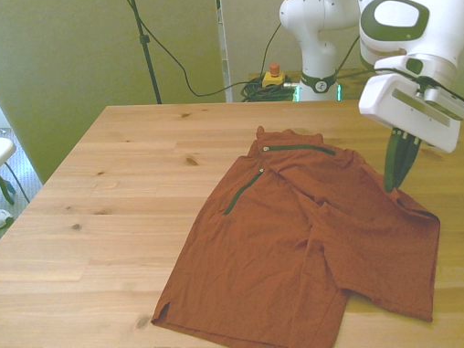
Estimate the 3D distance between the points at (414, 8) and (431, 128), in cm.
19.7
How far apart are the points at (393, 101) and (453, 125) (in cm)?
13.8
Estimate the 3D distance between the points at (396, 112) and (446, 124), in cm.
11.0
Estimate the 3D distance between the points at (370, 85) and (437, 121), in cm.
13.5
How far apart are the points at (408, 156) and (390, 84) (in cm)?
12.7
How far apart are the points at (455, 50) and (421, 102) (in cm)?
9.7
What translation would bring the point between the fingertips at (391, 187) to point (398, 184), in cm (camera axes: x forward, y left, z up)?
-0.8, -0.9, 0.7
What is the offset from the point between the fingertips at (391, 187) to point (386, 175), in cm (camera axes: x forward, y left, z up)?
0.2, 0.7, 1.9
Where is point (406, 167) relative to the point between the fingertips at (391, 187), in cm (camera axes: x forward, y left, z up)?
-0.3, -2.4, 3.3
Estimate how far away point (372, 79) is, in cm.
58.0
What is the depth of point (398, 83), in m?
0.56
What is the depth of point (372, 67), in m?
0.71
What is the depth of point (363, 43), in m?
0.64
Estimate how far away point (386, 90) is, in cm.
55.1
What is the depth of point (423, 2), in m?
0.59
